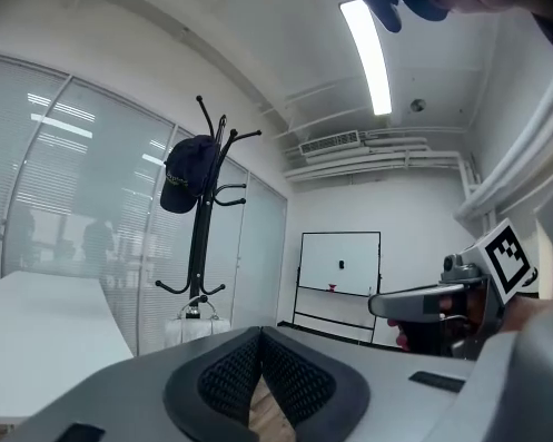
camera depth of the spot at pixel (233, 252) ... 1.9m.
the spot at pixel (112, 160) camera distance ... 0.9m.
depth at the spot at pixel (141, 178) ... 1.1m.
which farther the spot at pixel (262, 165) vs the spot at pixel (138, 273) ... The spot at pixel (262, 165).
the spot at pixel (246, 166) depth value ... 2.2m.
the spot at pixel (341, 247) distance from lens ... 2.4m.
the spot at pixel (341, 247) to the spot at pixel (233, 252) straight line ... 1.5m.
